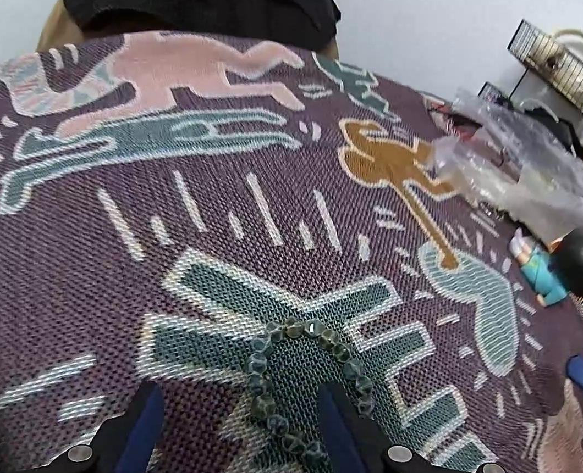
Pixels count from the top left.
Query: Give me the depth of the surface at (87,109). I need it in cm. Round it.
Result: 23 centimeters, roughly.
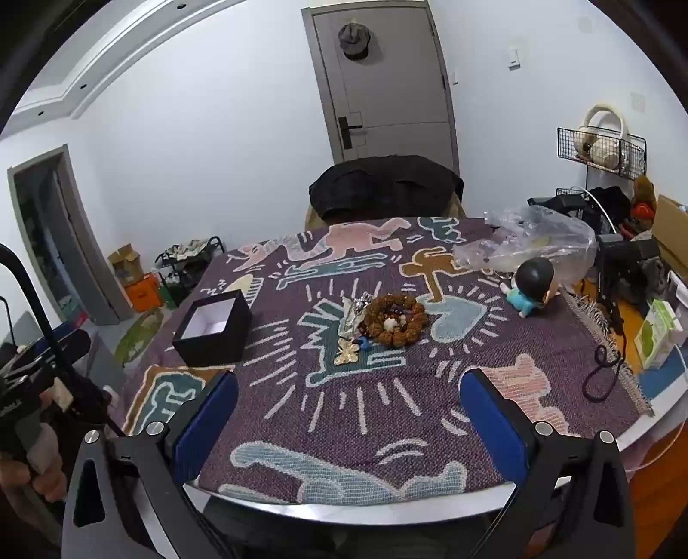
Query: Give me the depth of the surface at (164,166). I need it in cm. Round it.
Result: 156 centimeters, roughly.
